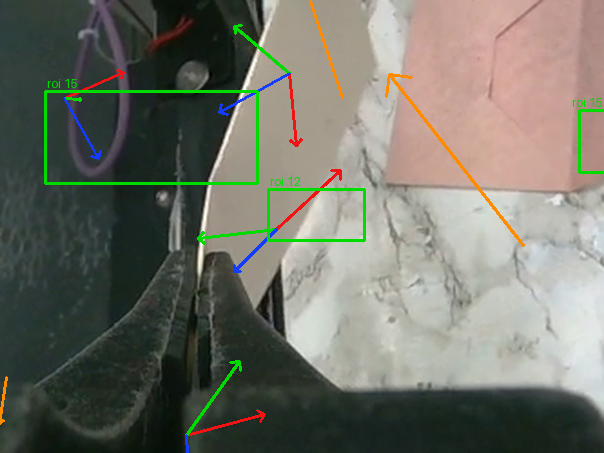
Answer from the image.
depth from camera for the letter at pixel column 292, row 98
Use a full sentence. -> Looking through the camera, the letter at pixel column 292, row 98 is about 16.9 centimetres away.
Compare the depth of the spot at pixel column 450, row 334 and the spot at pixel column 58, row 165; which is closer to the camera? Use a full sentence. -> Between the spot at pixel column 450, row 334 and the spot at pixel column 58, row 165, the one more in the foreground is the spot at pixel column 450, row 334.
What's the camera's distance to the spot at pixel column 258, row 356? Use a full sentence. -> The distance from the camera to the spot at pixel column 258, row 356 is 9.0 centimetres.
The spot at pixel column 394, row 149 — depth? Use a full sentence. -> Relative to the camera, the spot at pixel column 394, row 149 sits at a depth of 47.6 centimetres.
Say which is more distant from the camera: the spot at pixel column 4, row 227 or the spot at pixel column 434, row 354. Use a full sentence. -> Between the spot at pixel column 434, row 354 and the spot at pixel column 4, row 227, the one that lies farther from the camera is the spot at pixel column 4, row 227.
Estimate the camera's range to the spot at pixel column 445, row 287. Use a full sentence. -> The picture puts the spot at pixel column 445, row 287 at a depth of 43.7 centimetres.
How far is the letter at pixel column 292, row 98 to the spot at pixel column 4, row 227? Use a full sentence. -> The straight-line distance between the letter at pixel column 292, row 98 and the spot at pixel column 4, row 227 is 49.9 centimetres.
